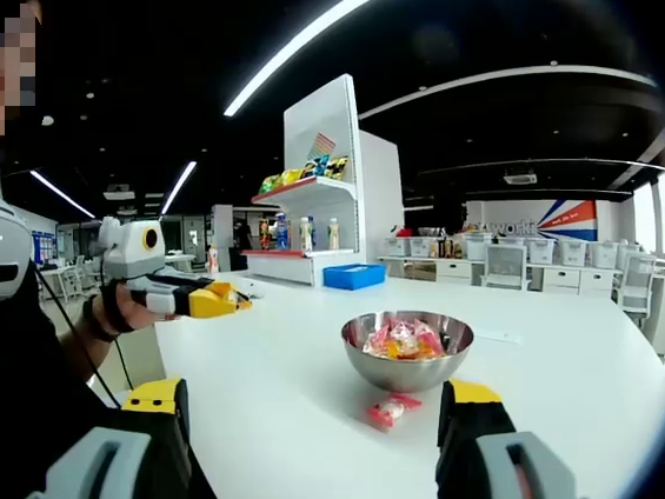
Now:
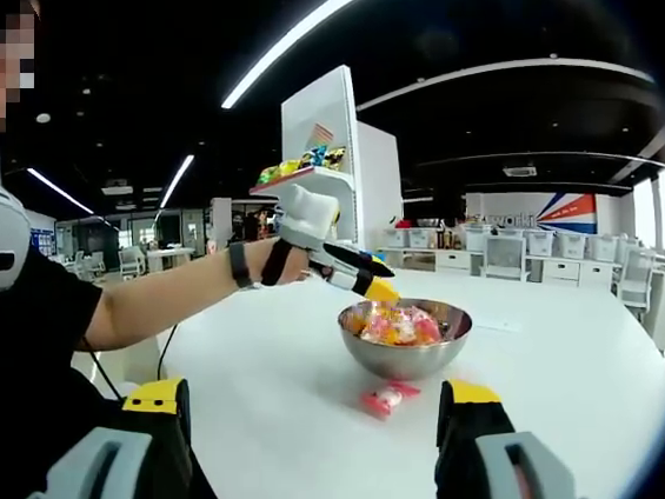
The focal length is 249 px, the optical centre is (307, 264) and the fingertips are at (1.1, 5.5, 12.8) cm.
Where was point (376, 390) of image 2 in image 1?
[378, 402]
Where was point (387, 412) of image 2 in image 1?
[390, 424]
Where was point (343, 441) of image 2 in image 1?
[345, 451]
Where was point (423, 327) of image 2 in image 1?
[425, 340]
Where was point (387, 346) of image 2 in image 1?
[390, 360]
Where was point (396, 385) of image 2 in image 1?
[398, 397]
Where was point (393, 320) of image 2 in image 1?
[395, 333]
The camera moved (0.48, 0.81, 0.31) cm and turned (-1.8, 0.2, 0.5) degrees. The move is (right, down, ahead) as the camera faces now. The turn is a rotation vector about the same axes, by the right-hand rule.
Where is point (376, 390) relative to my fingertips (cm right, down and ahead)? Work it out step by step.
Same point in image 1: (378, 402)
Lens distortion: too large to triangulate
Depth by eye: about 27.7 cm
Right of the camera: about 8.6 cm
Down from the camera: about 15.9 cm
From the fingertips = (right, down, depth) - fingertips = (8.6, 15.9, 27.7) - (1.1, 5.5, 12.8) = (7.5, 10.4, 14.9) cm
Between the fingers? no
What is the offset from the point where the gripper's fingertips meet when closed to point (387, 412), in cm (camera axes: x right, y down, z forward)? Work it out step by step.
Same point in image 1: (390, 424)
Lens distortion: too large to triangulate
Depth by eye: about 23.9 cm
Right of the camera: about 9.2 cm
Down from the camera: about 17.1 cm
From the fingertips = (right, down, depth) - fingertips = (9.2, 17.1, 23.9) - (1.1, 5.5, 12.8) = (8.1, 11.6, 11.1) cm
Between the fingers? no
